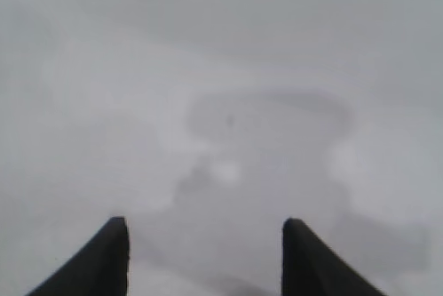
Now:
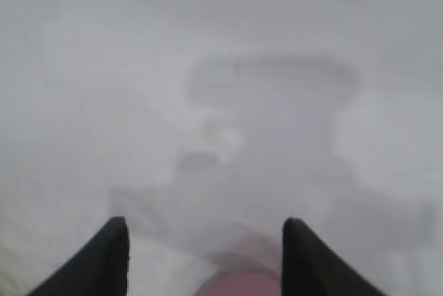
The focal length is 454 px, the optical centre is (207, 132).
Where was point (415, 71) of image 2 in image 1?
[389, 147]
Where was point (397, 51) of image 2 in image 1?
[370, 128]
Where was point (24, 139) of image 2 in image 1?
[15, 213]
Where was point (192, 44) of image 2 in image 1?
[179, 121]
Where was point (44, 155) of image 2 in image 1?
[34, 229]
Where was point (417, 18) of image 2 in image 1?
[387, 98]
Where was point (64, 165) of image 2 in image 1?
[53, 239]
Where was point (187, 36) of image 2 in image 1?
[175, 113]
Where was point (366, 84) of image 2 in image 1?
[343, 159]
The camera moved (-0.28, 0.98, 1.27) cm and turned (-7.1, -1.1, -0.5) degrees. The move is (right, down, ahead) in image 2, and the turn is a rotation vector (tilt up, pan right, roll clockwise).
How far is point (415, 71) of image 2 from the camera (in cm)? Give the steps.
Same point in image 1: (389, 147)
Lens distortion: small
With the camera's turn undone = (389, 147) rotated by (7.1, 1.1, 0.5) degrees = (400, 92)
Shift in y = 92 - 71 = 21 px
Pixels from centre = 92 - 132 = -40 px
Depth = (focal length · move down - pixels from centre · move ahead) / shift = (454 · 0.98 - (-40) · 1.27) / 21 = (444.92 - (-50.8)) / 21 = 495.72 / 21 = 23.6 cm
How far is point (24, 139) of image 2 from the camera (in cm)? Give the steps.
Same point in image 1: (15, 213)
Lens distortion: small
With the camera's turn undone = (15, 213) rotated by (7.1, 1.1, 0.5) degrees = (27, 154)
Shift in y = 154 - 139 = 15 px
Pixels from centre = 154 - 132 = 22 px
Depth = (focal length · move down - pixels from centre · move ahead) / shift = (454 · 0.98 - 22 · 1.27) / 15 = (444.92 - 27.94) / 15 = 416.98 / 15 = 27.8 cm
